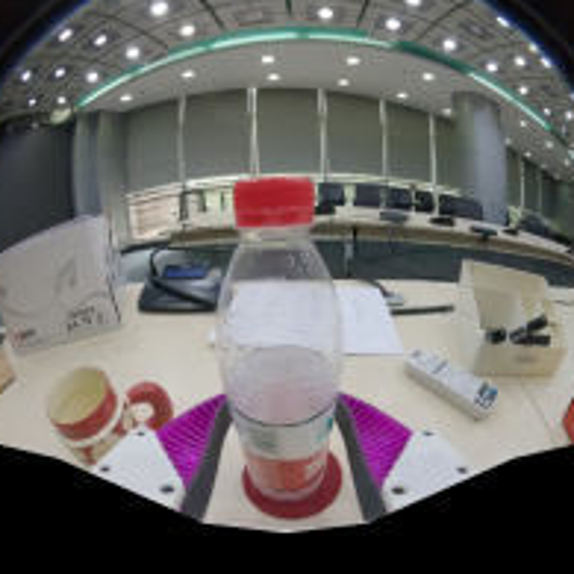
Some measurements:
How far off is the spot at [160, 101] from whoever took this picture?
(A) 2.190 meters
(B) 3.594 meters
B
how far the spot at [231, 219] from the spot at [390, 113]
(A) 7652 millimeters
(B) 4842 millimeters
B
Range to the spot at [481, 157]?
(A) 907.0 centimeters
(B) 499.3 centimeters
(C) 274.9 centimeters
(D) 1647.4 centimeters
C
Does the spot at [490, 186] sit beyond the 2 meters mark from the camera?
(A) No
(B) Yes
B
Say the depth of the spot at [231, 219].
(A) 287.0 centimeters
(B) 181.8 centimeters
B
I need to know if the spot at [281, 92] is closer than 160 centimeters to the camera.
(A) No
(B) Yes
A
